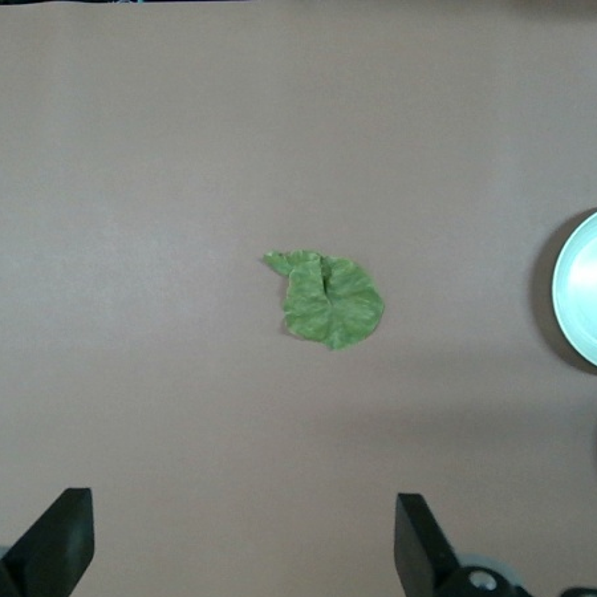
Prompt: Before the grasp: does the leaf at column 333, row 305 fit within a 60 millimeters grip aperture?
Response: No

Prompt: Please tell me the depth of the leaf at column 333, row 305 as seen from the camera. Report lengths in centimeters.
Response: 58.7 centimeters

